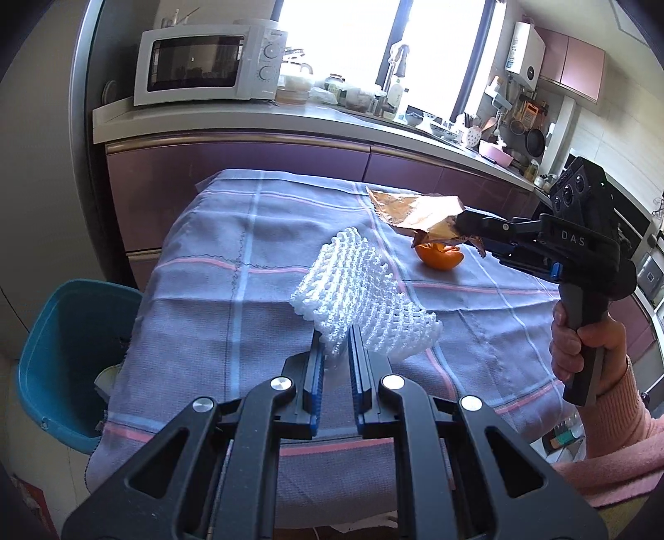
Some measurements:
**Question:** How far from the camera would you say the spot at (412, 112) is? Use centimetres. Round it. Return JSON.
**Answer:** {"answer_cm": 122}

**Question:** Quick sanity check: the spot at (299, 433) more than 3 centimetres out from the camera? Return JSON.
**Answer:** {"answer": true}

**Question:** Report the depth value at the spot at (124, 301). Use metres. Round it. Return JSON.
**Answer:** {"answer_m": 0.23}

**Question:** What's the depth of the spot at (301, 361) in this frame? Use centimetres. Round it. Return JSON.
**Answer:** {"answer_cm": 10}

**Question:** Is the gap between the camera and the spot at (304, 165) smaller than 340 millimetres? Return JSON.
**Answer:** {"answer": false}

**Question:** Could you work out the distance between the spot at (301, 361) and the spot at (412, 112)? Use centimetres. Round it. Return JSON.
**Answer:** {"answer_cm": 152}

